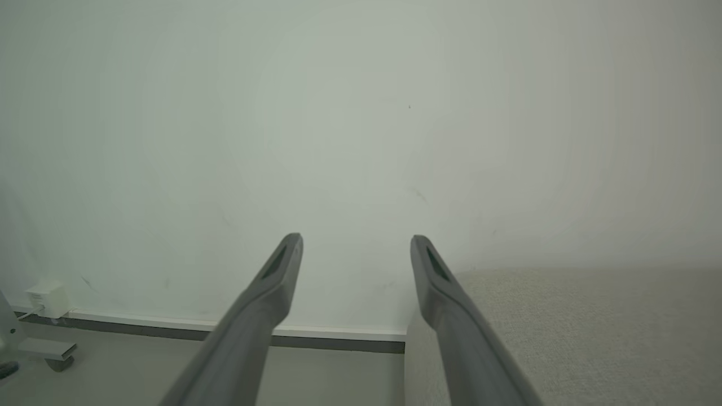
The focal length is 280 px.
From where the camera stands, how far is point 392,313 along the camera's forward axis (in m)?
0.68

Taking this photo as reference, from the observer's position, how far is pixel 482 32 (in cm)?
44.2

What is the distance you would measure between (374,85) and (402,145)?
0.12m

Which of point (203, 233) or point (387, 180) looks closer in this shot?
point (387, 180)

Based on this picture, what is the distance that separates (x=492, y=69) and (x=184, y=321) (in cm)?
94.2

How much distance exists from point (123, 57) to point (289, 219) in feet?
1.47

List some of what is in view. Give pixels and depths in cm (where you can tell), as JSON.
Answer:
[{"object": "seat", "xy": [563, 333], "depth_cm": 30.0}, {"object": "white plug box", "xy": [44, 298]}]

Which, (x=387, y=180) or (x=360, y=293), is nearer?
(x=387, y=180)

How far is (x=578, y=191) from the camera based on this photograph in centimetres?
52.0

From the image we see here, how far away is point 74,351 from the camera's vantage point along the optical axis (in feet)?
2.43

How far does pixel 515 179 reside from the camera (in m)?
0.53

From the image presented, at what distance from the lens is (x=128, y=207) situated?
645 mm

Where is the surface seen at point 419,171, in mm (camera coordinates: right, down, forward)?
(119, -105, 542)

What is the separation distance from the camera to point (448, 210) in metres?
0.57

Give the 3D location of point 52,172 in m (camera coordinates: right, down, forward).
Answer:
(-0.740, -0.125, 0.633)

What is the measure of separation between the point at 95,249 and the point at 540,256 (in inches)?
42.87

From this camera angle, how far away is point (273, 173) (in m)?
0.57
